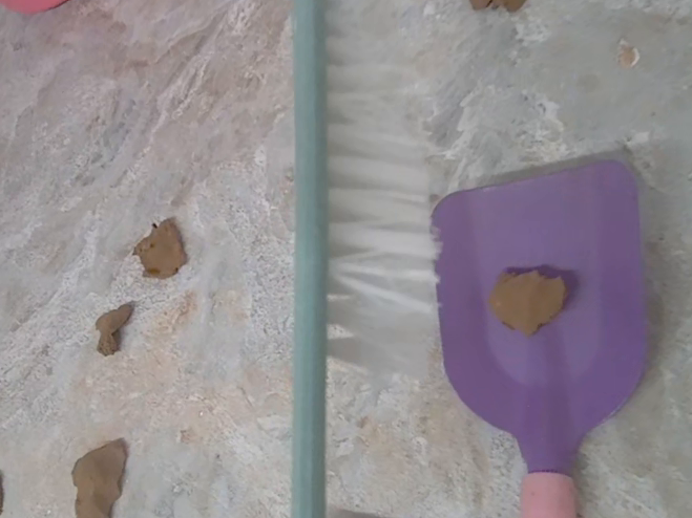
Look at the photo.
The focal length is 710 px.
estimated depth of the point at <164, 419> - 34.1cm
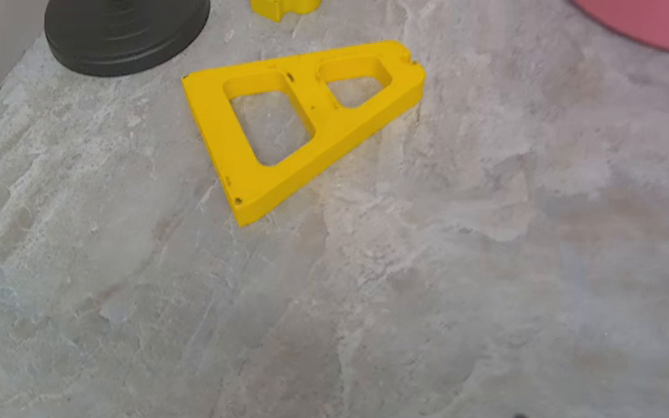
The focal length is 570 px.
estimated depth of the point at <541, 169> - 29.8cm
